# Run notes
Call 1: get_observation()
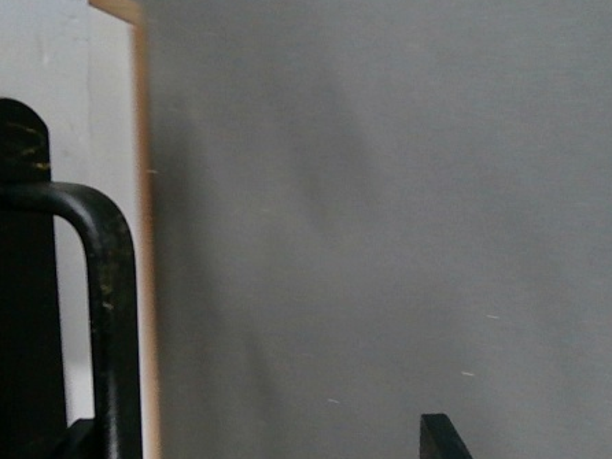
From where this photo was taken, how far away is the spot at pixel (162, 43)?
0.285 metres
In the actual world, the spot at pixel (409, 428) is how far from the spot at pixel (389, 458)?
0.021 metres
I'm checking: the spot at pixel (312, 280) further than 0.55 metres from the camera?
nope
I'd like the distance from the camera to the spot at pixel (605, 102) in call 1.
0.235 metres
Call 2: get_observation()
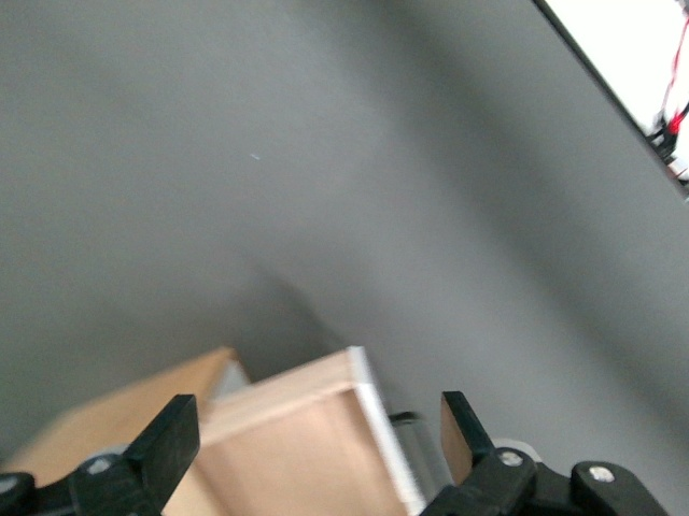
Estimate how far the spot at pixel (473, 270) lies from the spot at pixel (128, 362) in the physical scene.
0.470 metres
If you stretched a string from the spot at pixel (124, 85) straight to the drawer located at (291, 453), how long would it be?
0.457 metres
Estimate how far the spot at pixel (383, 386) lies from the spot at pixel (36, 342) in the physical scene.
0.464 metres
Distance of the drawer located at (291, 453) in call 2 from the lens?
0.461 metres
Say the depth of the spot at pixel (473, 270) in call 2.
0.534 metres
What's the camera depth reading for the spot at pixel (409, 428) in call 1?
0.273 metres
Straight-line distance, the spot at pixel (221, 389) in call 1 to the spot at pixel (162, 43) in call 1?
0.193 metres
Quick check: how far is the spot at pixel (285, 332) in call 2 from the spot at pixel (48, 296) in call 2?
0.305 metres
